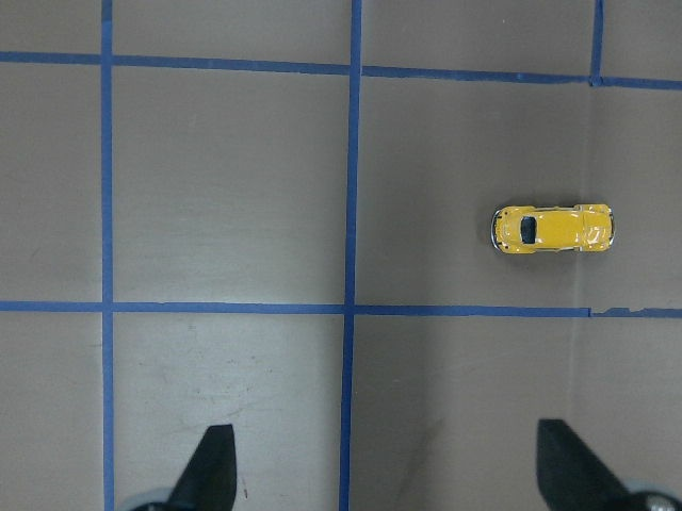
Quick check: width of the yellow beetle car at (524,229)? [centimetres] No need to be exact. Roughly 4 cm.
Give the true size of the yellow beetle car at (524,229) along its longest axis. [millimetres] Roughly 119 mm.
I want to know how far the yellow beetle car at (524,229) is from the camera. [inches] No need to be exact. Roughly 19 in.
